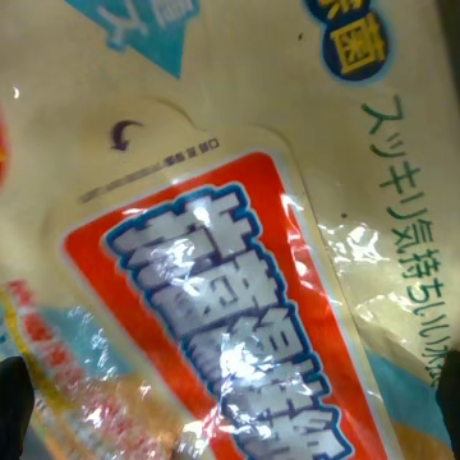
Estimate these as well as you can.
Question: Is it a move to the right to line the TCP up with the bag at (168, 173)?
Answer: No

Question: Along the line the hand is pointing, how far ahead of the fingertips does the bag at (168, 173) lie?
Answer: 0.6 centimetres

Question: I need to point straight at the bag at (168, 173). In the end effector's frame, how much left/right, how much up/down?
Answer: Left 1.3 centimetres; up 4.7 centimetres

